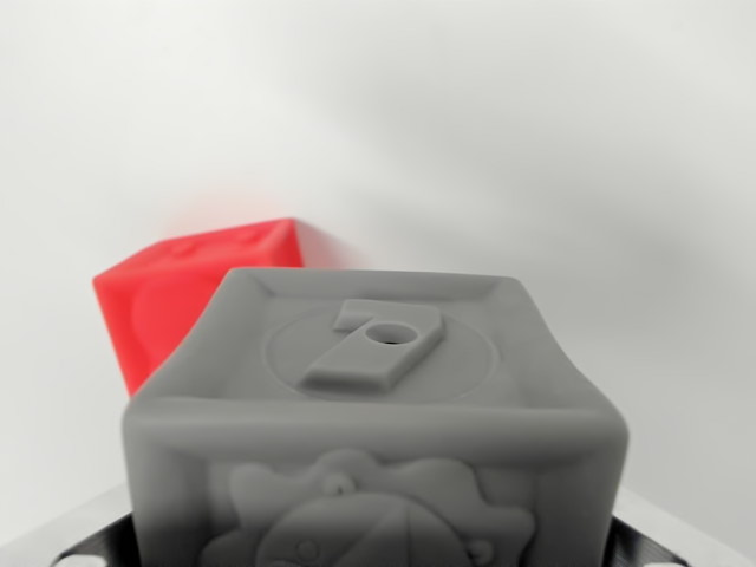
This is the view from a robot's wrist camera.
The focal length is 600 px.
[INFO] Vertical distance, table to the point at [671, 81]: 0.0 cm.
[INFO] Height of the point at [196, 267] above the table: 5.0 cm.
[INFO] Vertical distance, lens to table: 22.7 cm.
